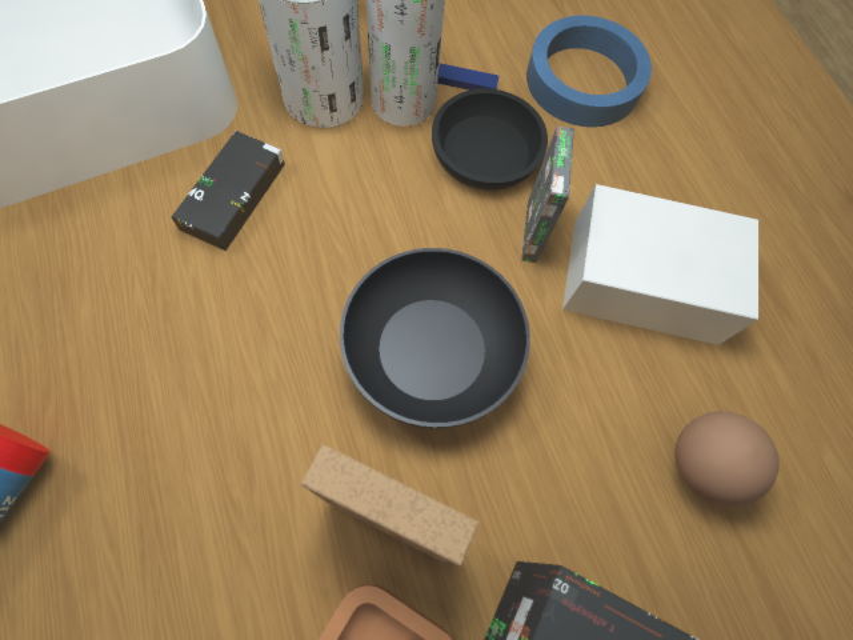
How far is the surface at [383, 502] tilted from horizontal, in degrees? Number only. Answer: 0
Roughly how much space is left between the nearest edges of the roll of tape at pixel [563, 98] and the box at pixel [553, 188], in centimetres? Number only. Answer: 8.6
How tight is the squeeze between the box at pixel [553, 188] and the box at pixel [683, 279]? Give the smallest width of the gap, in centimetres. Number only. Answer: 2.4
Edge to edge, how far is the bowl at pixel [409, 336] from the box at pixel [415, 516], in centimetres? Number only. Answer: 3.9
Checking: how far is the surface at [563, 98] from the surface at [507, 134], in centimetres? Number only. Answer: 5.2
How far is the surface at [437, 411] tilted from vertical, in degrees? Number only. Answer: 51
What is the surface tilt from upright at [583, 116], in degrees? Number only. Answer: 0
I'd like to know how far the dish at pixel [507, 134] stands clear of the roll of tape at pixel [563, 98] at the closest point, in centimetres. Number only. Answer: 2.3
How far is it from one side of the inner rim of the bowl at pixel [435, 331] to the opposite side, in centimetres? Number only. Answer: 11.6
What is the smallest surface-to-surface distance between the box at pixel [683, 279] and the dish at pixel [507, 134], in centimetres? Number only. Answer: 4.7
